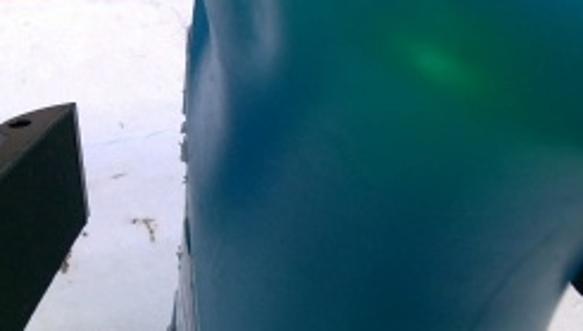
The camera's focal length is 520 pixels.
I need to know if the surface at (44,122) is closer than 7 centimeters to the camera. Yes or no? No.
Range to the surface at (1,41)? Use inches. It's roughly 12.0 inches from the lens.
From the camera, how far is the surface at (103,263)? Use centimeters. I'd estimate 18.7 centimeters.
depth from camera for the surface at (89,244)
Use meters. It's about 0.192 meters away.
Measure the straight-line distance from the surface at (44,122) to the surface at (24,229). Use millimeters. Around 22 millimeters.
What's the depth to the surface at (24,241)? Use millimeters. Around 81 millimeters.
